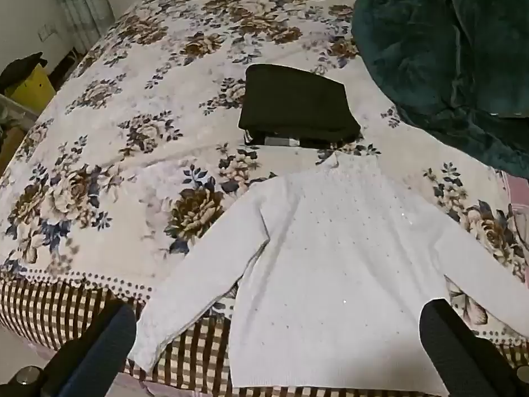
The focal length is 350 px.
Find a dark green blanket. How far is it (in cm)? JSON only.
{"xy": [459, 56], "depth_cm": 91.8}
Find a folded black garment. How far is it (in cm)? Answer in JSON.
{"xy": [300, 106], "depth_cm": 93.3}
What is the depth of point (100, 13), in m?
1.905
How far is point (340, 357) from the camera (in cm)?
65.5
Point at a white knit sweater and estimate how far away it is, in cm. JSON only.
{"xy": [331, 269], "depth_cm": 75.6}
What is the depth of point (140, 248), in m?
0.799
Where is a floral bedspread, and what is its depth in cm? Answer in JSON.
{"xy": [140, 134], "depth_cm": 100.2}
